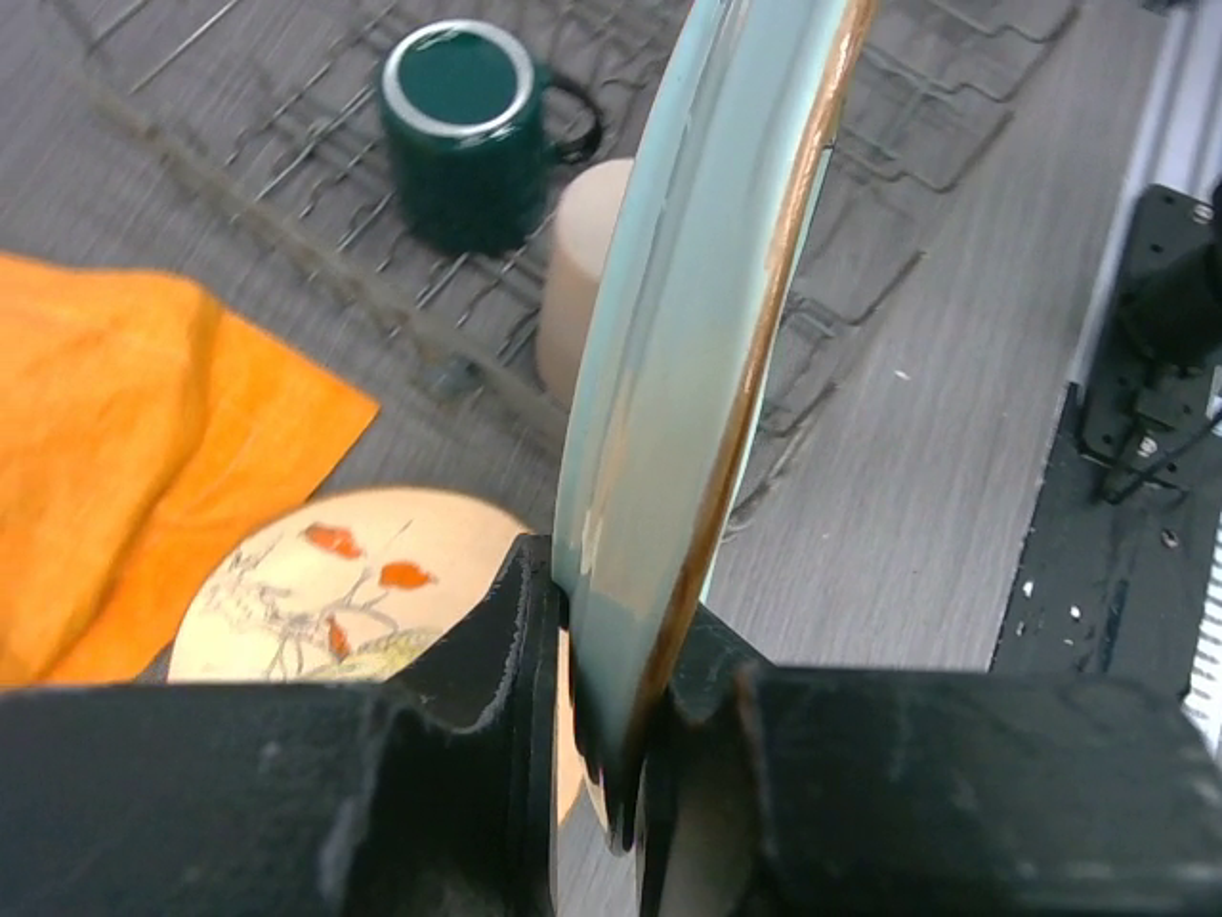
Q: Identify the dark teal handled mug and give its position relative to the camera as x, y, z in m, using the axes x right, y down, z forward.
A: (-0.073, -0.181, 0.359)
